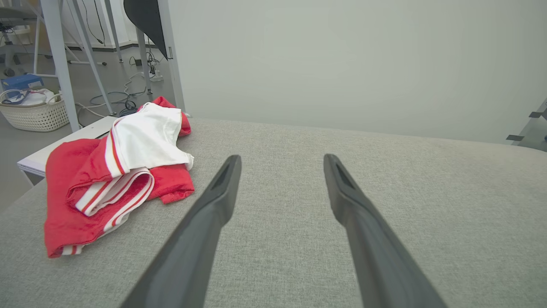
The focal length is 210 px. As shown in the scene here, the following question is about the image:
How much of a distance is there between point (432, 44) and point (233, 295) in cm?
71.5

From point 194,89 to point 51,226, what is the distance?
55.9 cm

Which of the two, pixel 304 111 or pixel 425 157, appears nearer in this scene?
pixel 425 157

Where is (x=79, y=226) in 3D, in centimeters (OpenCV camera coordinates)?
(-19.0, 7.8, 19.6)

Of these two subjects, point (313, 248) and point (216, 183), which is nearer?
point (216, 183)

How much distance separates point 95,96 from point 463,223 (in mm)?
1883

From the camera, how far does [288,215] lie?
24.8 centimetres

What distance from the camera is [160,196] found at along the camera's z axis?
25.7cm

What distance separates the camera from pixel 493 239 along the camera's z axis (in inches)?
9.22

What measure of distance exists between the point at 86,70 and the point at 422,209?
8.370 feet

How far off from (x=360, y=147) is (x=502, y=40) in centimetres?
55.3

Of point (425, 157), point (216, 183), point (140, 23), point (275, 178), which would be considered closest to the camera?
point (216, 183)

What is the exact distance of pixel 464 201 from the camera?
0.924 feet

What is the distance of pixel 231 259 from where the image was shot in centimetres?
20.5

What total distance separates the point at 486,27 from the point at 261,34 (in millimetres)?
592

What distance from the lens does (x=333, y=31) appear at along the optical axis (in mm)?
545

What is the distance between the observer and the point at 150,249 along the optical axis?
0.682 ft

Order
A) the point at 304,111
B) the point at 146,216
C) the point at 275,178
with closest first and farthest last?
the point at 146,216 → the point at 275,178 → the point at 304,111

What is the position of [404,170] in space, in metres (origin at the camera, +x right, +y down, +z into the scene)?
(0.212, 0.038, 0.333)

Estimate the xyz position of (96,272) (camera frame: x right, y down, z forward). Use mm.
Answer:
(-166, 118, 187)

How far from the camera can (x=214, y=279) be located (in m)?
0.189

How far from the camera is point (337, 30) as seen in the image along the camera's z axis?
54.2 cm
